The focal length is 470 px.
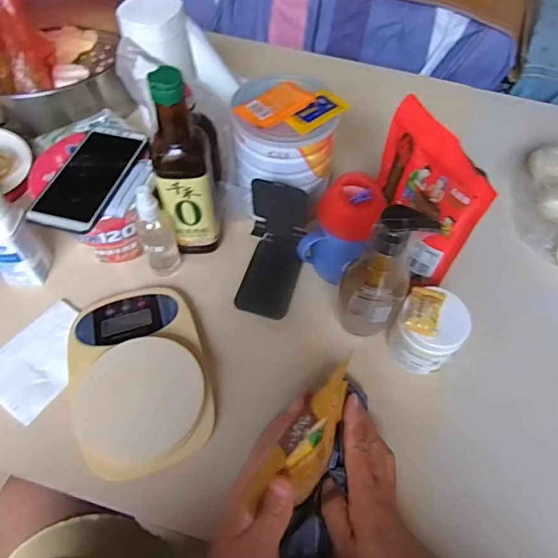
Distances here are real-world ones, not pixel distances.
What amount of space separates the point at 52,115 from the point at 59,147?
0.582 ft

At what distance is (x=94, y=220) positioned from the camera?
50.9 centimetres

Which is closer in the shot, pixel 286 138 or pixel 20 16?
pixel 286 138

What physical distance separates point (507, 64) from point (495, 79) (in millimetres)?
45

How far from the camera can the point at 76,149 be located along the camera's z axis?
0.577m

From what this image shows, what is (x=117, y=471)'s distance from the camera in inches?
18.32

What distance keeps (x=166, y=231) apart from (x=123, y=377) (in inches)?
7.08

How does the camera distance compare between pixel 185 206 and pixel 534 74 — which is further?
pixel 534 74

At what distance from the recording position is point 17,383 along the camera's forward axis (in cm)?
52.8

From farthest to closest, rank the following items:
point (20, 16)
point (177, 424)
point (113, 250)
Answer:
point (20, 16) → point (113, 250) → point (177, 424)

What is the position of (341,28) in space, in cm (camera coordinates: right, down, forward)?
(16.8, -67.1, 122.7)

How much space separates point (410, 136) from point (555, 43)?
0.953 meters

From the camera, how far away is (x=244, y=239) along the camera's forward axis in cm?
63.6

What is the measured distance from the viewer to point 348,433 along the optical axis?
43.0cm

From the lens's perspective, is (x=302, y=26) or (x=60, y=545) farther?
(x=302, y=26)

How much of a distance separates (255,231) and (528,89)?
104.9cm

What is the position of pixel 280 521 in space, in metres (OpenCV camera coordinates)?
(0.002, 0.178, 0.359)

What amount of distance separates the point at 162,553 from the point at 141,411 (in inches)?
8.58

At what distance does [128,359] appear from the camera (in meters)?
0.488

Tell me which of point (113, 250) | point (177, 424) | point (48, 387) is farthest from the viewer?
point (113, 250)

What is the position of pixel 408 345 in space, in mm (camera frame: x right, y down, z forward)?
(137, 69, 496)

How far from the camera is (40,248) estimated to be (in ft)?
1.880

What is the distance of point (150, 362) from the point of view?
0.490 m
